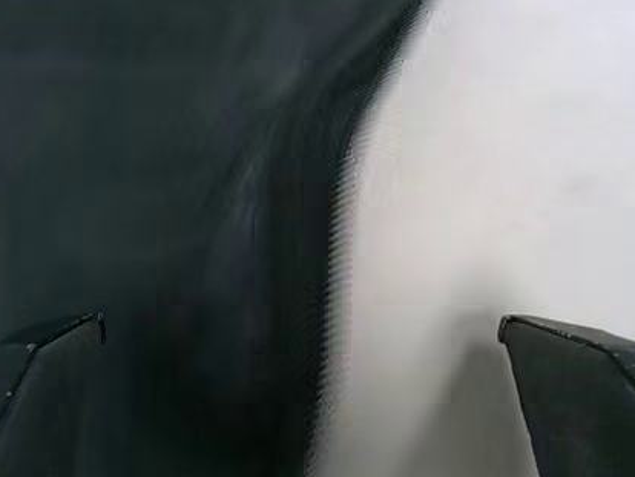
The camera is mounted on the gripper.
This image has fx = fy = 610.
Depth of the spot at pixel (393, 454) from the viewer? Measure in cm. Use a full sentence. The z-distance from the camera to the spot at pixel (393, 454) is 11.1 centimeters.
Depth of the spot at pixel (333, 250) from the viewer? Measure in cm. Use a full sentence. The z-distance from the camera to the spot at pixel (333, 250) is 12.5 centimeters.
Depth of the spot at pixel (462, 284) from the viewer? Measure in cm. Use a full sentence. The z-distance from the camera to the spot at pixel (462, 284) is 12.3 centimeters.
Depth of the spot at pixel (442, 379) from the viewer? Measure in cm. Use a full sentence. The z-distance from the camera to the spot at pixel (442, 379) is 11.6 centimeters.
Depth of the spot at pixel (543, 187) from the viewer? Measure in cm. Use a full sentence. The z-distance from the camera to the spot at pixel (543, 187) is 13.1 centimeters.
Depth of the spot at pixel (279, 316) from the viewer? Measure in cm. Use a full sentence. The z-distance from the camera to the spot at pixel (279, 316) is 12.1 centimeters.
